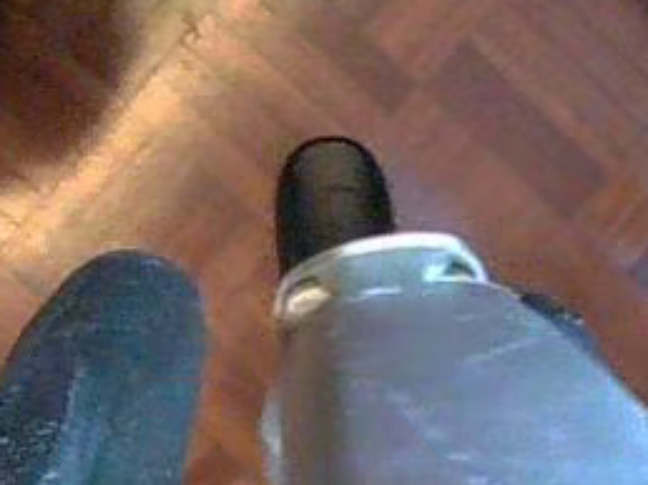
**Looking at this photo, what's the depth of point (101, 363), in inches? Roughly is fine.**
Approximately 3 inches.

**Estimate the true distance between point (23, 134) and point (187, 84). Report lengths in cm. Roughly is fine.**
approx 11 centimetres

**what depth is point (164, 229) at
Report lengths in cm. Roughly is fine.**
Its depth is about 64 centimetres.

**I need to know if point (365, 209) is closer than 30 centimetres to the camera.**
No.

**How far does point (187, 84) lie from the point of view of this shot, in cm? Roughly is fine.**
The depth is 64 centimetres.

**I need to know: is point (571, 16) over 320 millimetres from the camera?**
Yes.

